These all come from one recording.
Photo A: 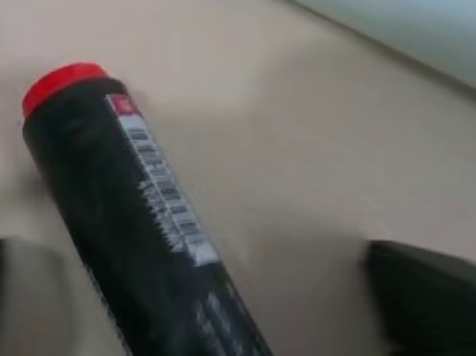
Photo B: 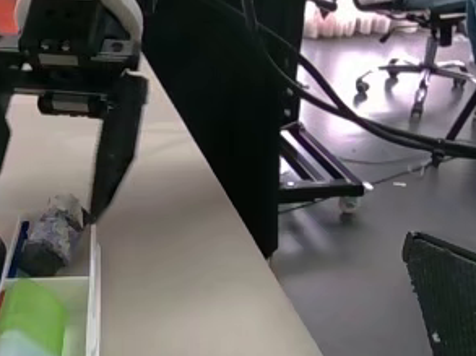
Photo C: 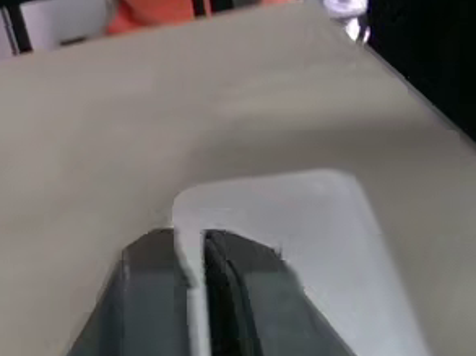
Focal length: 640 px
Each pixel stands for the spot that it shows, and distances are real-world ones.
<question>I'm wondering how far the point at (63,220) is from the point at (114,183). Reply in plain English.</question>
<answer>The segment joining the point at (114,183) and the point at (63,220) has a length of 4.5cm.</answer>
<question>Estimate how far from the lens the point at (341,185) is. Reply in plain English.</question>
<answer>From where the picture was taken, the point at (341,185) is about 32.8cm away.</answer>
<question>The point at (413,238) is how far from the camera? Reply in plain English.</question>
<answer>The distance from the camera to the point at (413,238) is 28.1cm.</answer>
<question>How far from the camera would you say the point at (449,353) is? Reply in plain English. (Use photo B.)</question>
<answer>The range from the camera to the point at (449,353) is 9.5cm.</answer>
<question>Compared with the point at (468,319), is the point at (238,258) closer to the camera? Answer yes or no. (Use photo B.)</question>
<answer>no</answer>
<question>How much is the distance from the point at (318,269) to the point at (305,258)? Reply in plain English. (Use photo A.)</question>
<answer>Measured point to point, the point at (318,269) and the point at (305,258) are 0.3cm apart.</answer>
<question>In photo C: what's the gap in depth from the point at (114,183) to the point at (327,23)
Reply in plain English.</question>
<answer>Seen from the camera, the point at (327,23) lies further off than the point at (114,183) by about 25.5cm.</answer>
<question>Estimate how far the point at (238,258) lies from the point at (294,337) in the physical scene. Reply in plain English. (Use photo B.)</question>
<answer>The Euclidean distance from the point at (294,337) to the point at (238,258) measures 6.4cm.</answer>
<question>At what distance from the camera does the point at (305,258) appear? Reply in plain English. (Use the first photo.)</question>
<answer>Along the camera's viewing axis, the point at (305,258) is 10.6cm out.</answer>
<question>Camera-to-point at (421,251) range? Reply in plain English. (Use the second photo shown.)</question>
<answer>The camera is separated from the point at (421,251) by 10.7cm.</answer>
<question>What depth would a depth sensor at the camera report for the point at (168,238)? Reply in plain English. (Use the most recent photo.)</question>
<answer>Relative to the camera, the point at (168,238) sits at a depth of 8.7cm.</answer>
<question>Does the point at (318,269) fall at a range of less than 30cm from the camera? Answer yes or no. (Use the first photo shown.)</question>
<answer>yes</answer>
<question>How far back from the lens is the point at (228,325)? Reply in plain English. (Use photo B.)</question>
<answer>The estimated depth of the point at (228,325) from the camera is 26.7cm.</answer>
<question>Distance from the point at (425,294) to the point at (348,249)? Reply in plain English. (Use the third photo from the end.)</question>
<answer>As the crow flies, the point at (348,249) to the point at (425,294) is 2.1cm.</answer>
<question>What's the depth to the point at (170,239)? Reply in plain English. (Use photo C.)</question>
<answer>Measured from the camera, the point at (170,239) is 8.7cm away.</answer>
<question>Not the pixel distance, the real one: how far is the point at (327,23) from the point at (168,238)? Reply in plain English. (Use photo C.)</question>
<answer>The 3D distance between the point at (327,23) and the point at (168,238) comes to 57.5cm.</answer>
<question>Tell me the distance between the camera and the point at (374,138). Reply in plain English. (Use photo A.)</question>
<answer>Measured from the camera, the point at (374,138) is 11.7cm away.</answer>
